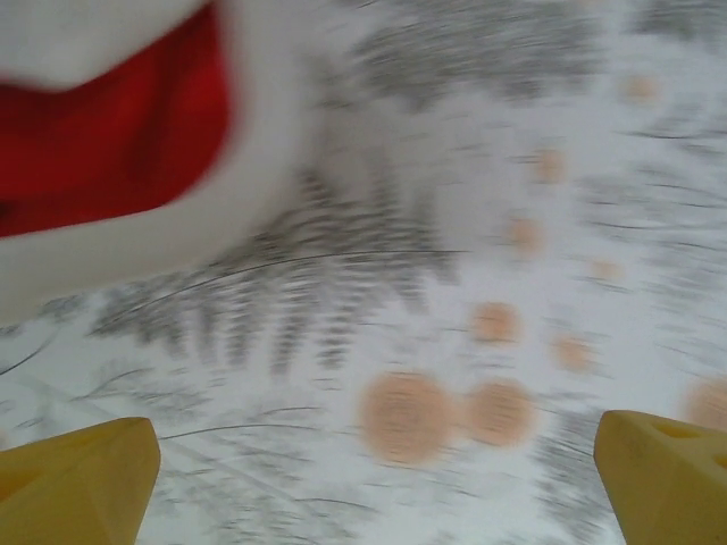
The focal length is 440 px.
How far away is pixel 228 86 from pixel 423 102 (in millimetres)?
90

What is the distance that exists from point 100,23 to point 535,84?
0.204 meters

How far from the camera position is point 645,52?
0.217 m

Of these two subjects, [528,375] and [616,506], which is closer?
[616,506]

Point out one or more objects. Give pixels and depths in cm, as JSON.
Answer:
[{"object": "red t-shirt", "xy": [115, 136], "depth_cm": 19.4}]

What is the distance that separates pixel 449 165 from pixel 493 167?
0.069 feet

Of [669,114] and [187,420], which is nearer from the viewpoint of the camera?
[187,420]

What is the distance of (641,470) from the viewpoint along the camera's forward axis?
7.9cm

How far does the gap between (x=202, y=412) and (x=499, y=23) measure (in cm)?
22.6

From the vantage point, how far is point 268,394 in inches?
7.41

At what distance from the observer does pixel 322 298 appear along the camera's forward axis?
0.636 feet

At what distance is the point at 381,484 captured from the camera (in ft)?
0.615

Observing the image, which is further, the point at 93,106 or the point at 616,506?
the point at 93,106

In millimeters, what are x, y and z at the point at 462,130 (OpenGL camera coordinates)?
(45, 67, -206)

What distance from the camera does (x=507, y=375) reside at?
19.6 cm

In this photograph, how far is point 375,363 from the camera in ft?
0.632

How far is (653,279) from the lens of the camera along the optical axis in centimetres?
20.5

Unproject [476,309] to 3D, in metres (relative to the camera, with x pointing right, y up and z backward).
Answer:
(0.049, -0.016, -0.198)
